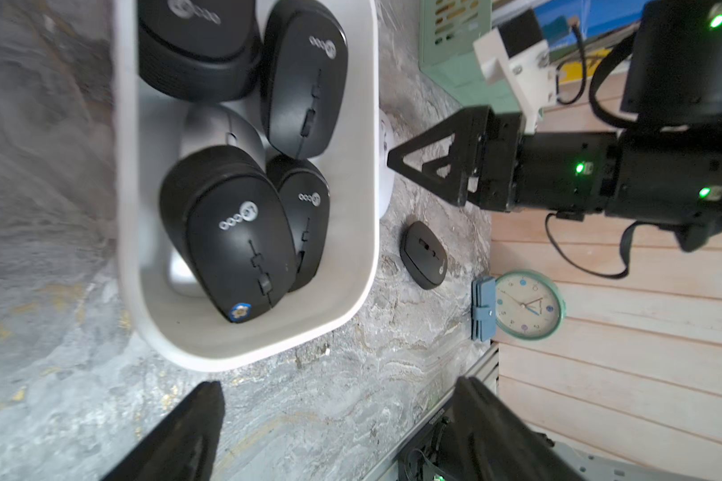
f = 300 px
Operator: Camera-to-mice seen at (305, 51) range in millimetres? No need to be exact.
Robot: 181 mm.
Operator: Work out how much the end effector should move sideways and vertically to point at the mice seen at (305, 51). Report lengths in millimetres. No need to be exact.
Robot: 20 mm to the left, 91 mm up.
Operator: fingers to the black mouse seen at (421, 251) how far
Report lengths in millimetres. No need to be exact.
Robot: 283 mm.
